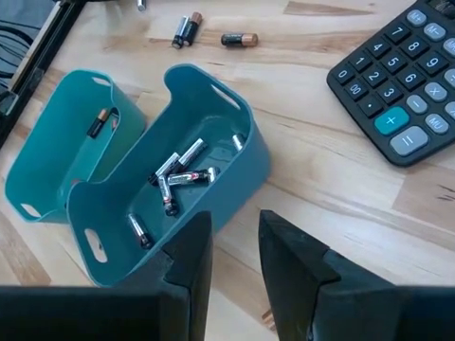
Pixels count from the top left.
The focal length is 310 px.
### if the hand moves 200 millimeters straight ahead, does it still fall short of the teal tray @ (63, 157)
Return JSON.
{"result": true}

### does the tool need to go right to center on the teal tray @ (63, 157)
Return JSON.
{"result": false}

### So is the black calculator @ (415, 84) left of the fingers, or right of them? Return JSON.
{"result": "right"}

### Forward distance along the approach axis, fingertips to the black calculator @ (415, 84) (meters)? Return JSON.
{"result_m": 0.15}

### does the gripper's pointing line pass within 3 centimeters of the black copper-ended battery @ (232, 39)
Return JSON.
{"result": false}

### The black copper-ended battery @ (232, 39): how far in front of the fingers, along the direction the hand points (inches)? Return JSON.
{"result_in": 13}

